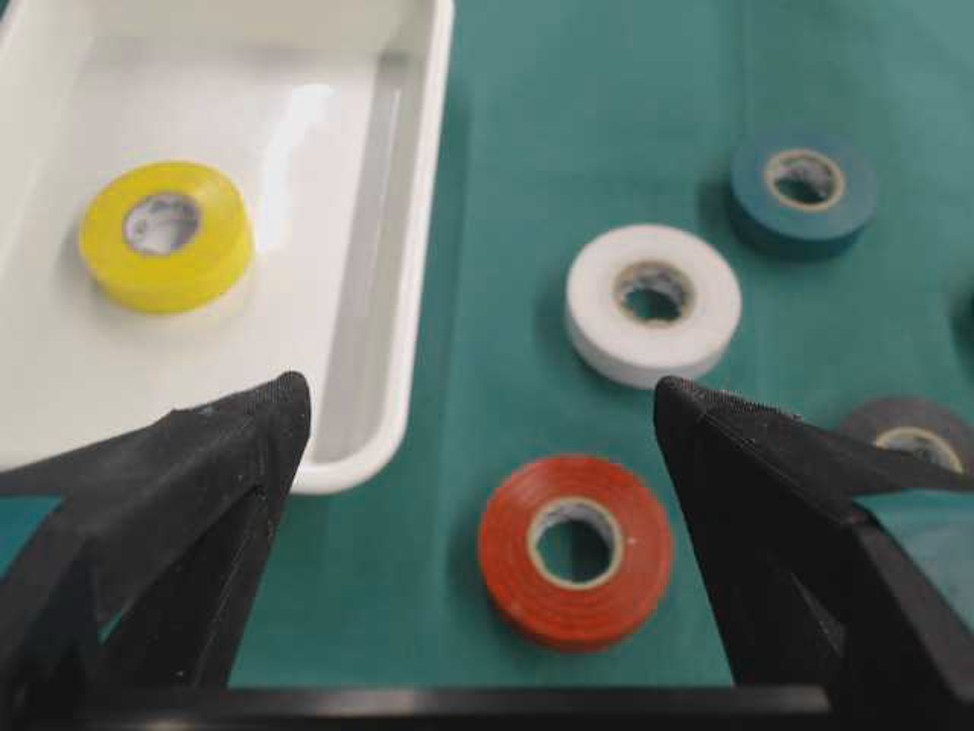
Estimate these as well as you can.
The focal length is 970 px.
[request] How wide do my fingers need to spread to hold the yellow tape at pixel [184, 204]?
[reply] About 7.3 centimeters.
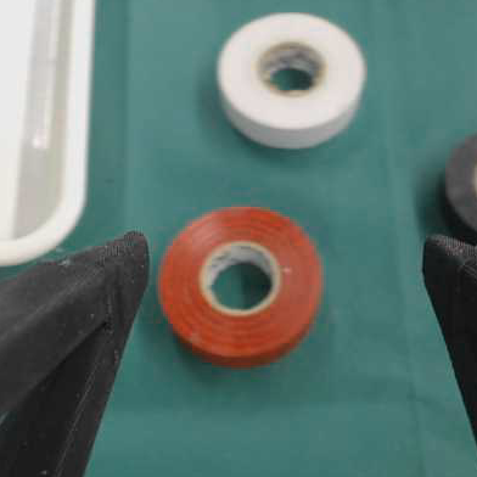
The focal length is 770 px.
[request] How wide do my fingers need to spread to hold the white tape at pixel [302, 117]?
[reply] About 7.7 centimeters.
